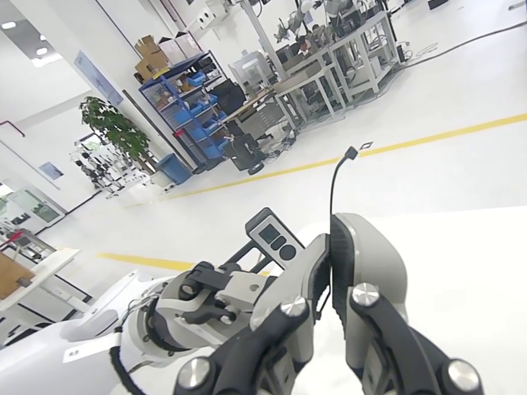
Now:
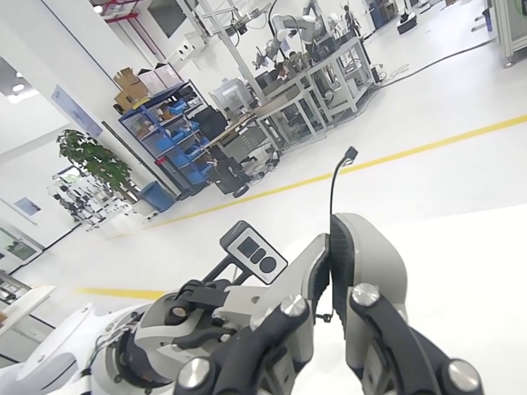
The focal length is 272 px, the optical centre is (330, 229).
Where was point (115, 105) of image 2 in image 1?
[136, 74]
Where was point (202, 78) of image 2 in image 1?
[222, 49]
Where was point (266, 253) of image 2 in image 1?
[286, 241]
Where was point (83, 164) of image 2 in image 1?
[103, 132]
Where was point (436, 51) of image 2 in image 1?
[467, 29]
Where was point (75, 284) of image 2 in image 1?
[96, 249]
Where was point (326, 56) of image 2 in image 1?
[351, 31]
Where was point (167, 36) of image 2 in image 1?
[188, 2]
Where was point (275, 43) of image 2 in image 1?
[299, 15]
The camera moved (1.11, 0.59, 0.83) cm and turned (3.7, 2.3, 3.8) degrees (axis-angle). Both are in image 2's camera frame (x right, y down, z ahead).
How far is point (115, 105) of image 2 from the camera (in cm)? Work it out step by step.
Same point in image 1: (136, 74)
Lens distortion: small
Without the rotation = (136, 74) rotated by (-3.7, -2.3, -3.8) degrees = (116, 106)
Parallax in x = 116 - 115 = 1 px, too small to triangulate
Depth ≈ 421.9 cm
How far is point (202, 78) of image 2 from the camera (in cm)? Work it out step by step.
Same point in image 1: (222, 49)
Lens distortion: small
Without the rotation = (222, 49) rotated by (-3.7, -2.3, -3.8) degrees = (203, 78)
Parallax in x = 203 - 202 = 1 px, too small to triangulate
Depth ≈ 512.6 cm
